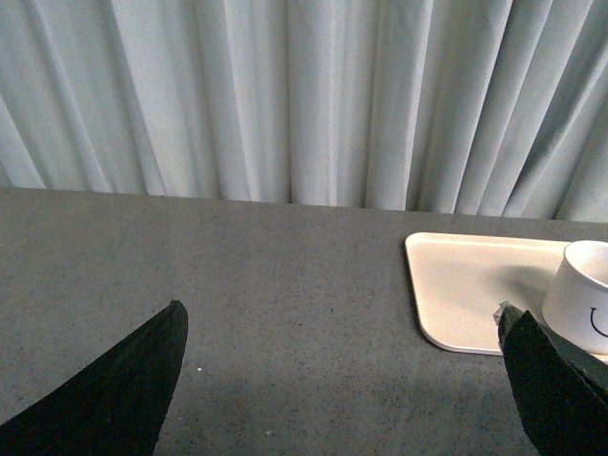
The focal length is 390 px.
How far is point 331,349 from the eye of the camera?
396mm

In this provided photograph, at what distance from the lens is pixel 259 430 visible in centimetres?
31.7

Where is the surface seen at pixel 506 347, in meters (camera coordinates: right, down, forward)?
(0.051, 0.030, 0.095)

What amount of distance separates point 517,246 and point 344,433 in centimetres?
40.9

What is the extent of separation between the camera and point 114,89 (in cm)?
62.1

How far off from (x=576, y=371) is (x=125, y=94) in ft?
2.19

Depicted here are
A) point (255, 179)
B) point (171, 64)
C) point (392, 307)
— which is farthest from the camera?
point (255, 179)

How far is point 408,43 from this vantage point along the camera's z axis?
1.687ft

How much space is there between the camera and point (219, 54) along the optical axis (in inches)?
21.77

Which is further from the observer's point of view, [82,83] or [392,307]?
[82,83]

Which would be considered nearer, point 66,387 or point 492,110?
point 66,387

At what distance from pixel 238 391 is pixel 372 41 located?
0.49 m

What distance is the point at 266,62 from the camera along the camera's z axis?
58.9cm

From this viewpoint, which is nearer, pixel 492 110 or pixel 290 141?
pixel 492 110

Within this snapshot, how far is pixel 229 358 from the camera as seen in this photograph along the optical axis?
1.260 feet

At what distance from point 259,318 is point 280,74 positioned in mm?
375

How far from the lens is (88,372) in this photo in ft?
0.24

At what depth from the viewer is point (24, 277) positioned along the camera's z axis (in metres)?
0.50

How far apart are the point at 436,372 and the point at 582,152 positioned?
469mm

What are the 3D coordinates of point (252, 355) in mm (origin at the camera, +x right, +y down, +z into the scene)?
(-52, 129, 387)

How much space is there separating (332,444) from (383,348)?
0.391 feet

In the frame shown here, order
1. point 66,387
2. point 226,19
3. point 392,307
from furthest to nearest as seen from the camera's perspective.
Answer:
point 226,19
point 392,307
point 66,387

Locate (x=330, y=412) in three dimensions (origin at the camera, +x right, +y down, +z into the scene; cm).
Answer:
(2.4, 16.1, 33.2)
